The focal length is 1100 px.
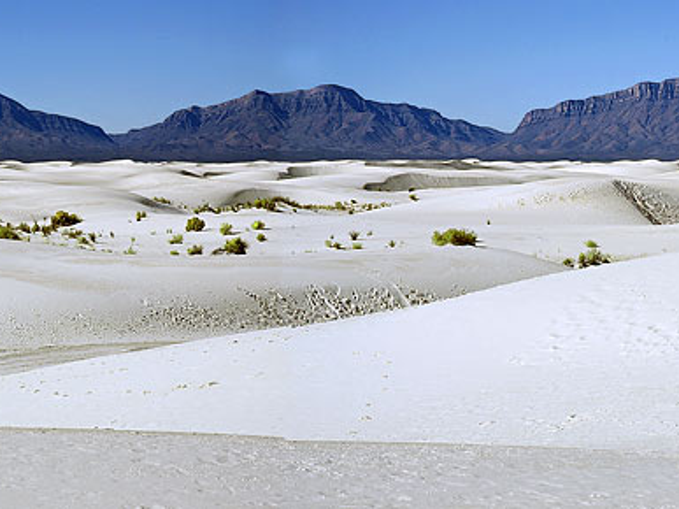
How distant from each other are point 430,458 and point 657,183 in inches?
1597

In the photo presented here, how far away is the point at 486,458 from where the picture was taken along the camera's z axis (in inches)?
275

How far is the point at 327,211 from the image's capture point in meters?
45.4

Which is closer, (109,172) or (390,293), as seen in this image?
(390,293)

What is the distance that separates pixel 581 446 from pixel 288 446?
2.13m

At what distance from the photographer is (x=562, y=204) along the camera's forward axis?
127ft

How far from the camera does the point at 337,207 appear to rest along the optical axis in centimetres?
4814

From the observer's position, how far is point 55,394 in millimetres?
11918

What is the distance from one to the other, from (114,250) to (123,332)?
9.88 metres

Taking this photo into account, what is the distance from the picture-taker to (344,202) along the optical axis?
173ft

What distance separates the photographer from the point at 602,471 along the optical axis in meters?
6.40

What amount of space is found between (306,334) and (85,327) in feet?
16.2

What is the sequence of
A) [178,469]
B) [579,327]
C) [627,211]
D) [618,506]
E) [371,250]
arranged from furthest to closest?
[627,211] → [371,250] → [579,327] → [178,469] → [618,506]

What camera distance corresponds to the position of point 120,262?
21.3m

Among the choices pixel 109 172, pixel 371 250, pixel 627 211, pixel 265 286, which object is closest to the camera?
pixel 265 286

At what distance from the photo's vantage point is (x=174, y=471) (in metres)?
6.50

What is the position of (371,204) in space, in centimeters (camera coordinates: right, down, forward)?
(151, -239, 5235)

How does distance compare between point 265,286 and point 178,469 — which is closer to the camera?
point 178,469

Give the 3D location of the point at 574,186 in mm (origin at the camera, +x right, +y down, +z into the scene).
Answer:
(8763, -2518, 40714)

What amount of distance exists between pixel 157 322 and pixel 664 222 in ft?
82.9

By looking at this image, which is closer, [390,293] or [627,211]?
[390,293]

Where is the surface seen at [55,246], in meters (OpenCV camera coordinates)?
(-6.22, -0.17, 24.18)

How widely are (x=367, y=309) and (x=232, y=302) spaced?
8.02 ft
